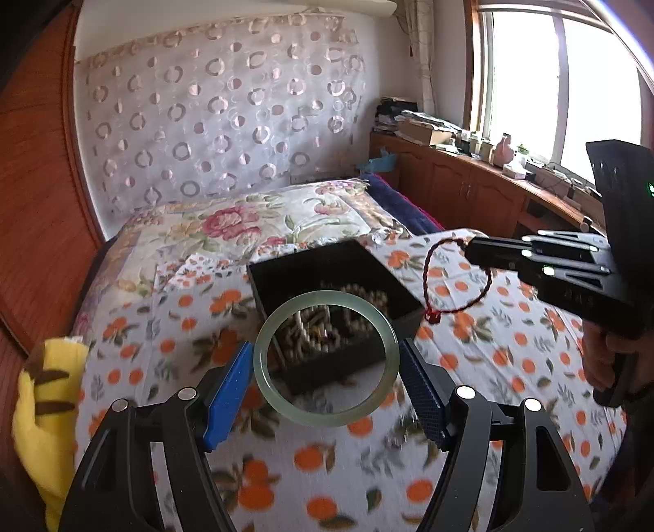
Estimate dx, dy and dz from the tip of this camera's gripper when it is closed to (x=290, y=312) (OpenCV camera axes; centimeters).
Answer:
(-1.9, -1.6, 0.5)

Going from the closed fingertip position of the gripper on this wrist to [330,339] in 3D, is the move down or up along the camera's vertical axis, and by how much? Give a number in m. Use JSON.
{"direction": "down", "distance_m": 0.021}

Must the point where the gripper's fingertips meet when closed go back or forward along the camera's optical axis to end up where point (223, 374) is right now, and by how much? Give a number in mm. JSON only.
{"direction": "back", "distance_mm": 45}

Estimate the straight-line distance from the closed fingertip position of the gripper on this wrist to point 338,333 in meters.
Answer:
0.104

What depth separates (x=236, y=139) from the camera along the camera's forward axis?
1630 millimetres

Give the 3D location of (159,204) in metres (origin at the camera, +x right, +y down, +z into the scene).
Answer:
(-1.353, -0.599, 1.650)

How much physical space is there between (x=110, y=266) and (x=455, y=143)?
7.022 ft

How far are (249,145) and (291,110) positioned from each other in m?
0.431

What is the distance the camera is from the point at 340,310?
0.807 feet

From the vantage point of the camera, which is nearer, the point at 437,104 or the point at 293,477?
the point at 293,477

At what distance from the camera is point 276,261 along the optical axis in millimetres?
257

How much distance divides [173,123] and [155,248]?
3.990 ft

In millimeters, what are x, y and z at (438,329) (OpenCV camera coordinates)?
(123, 56, 252)

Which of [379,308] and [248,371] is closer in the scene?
[248,371]

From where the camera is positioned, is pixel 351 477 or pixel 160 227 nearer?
pixel 351 477

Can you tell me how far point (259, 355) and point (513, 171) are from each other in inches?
59.87

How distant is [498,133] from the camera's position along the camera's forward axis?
1.331m

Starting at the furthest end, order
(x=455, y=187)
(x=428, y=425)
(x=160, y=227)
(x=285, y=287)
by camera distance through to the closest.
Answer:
(x=455, y=187) → (x=160, y=227) → (x=285, y=287) → (x=428, y=425)

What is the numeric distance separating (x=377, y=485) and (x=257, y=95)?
2.101 m

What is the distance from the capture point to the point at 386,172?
1772 mm

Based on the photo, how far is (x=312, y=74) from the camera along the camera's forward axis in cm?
148.9

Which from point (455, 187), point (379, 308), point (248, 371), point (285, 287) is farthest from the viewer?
point (455, 187)

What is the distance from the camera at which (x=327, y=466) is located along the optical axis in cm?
15.0

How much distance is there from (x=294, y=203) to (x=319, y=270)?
3.098ft

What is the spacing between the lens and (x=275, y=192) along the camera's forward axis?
4.085ft

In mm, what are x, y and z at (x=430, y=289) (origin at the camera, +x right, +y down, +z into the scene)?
(133, 14, 304)

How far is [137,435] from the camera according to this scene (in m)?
0.047
